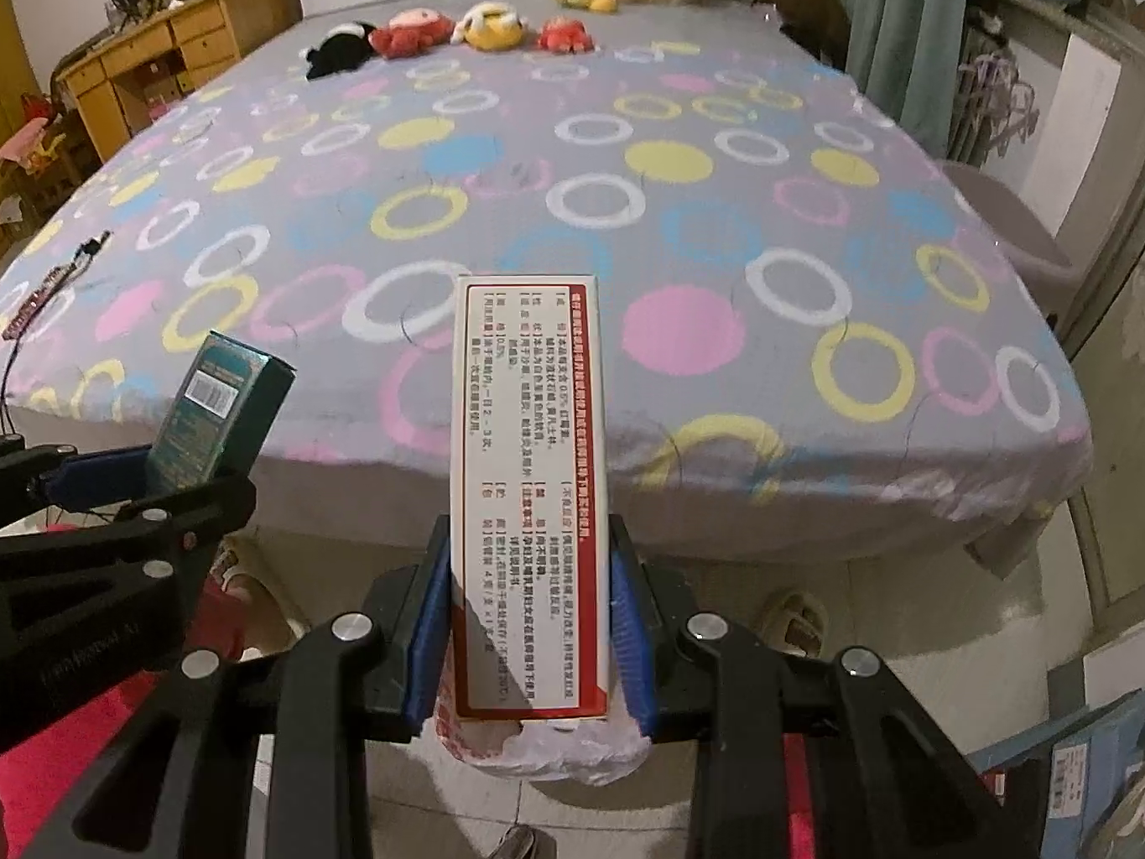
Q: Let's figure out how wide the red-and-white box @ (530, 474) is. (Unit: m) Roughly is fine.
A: 0.03 meters
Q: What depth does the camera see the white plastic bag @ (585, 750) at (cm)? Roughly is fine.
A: 40 centimeters
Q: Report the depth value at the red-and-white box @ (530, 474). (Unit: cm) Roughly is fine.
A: 11 centimeters
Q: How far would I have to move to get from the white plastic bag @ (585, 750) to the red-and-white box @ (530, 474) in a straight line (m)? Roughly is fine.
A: 0.42 meters
